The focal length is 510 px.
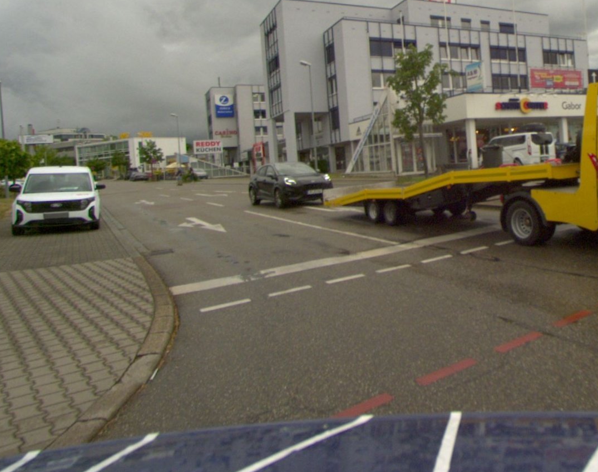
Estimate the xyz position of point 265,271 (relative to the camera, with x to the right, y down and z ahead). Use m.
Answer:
(-0.39, 0.50, 8.32)

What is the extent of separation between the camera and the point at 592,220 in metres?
5.70

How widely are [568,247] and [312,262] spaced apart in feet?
13.3

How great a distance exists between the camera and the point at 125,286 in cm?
812

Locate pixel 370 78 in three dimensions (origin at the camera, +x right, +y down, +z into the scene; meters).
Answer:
(6.47, -14.14, 45.00)

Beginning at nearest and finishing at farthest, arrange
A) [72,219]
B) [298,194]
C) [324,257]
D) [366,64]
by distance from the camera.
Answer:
[324,257] → [72,219] → [298,194] → [366,64]

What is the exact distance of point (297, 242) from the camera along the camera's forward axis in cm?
1071

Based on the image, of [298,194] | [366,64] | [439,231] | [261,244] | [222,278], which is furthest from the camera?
[366,64]

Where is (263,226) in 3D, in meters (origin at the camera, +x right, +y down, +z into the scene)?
(-0.72, -0.28, 14.10)

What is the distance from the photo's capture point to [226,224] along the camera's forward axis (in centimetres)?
1536

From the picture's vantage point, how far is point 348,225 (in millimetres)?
12319

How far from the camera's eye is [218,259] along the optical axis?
991 centimetres

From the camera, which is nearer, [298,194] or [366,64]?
[298,194]

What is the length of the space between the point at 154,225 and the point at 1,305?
9.24 metres

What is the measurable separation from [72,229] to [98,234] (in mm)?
675

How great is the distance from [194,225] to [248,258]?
6793mm

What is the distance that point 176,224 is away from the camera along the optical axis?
16.7 m

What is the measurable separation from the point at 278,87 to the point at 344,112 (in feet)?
31.7

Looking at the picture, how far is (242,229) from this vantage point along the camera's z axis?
13954 mm

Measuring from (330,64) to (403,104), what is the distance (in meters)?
22.0

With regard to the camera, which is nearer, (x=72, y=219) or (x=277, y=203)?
(x=72, y=219)

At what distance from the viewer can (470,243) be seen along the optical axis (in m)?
8.48

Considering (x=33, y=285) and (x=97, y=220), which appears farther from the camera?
(x=97, y=220)
